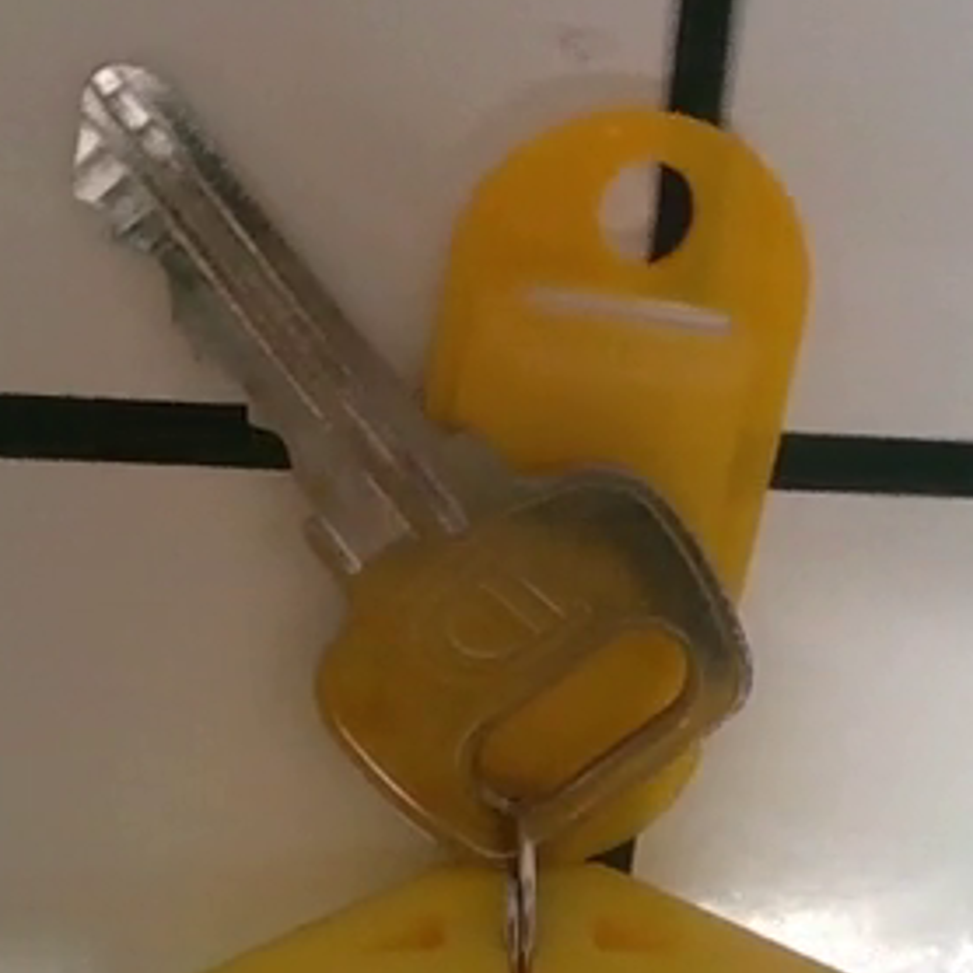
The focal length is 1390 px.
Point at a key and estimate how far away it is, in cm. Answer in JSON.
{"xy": [488, 575], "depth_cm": 8.4}
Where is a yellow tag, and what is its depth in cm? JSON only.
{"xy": [582, 351], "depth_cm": 8.3}
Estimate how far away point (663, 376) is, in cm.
8.4
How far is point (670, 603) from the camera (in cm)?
8.5
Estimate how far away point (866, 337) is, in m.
0.087
